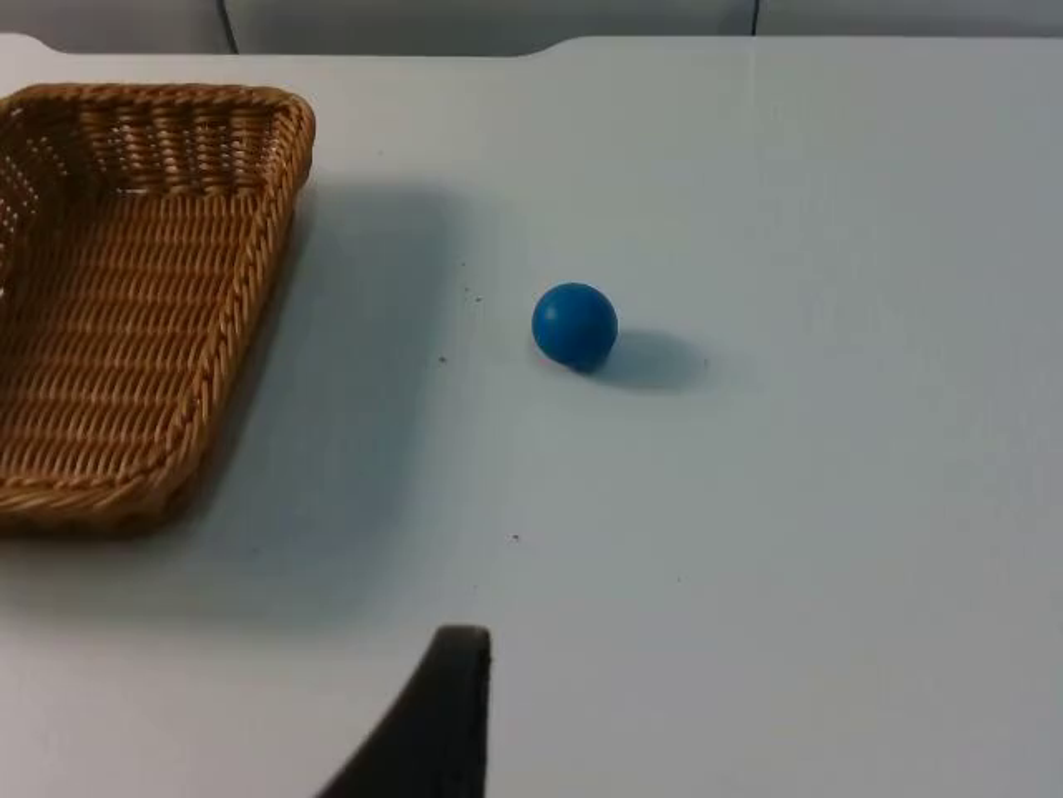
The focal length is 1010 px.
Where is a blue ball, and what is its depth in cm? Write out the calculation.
Pixel: (577, 325)
Edges: (535, 305), (614, 344)
Size in the image = √((614 - 535)² + (344 - 305)²) = 88 px
Real size ≈ 4.3 cm
Depth = focal length · real size / size in the image = 1010 · 4.3 / 88 = 49.4 cm
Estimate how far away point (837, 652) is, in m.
0.404
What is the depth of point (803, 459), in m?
0.468
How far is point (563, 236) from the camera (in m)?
0.579
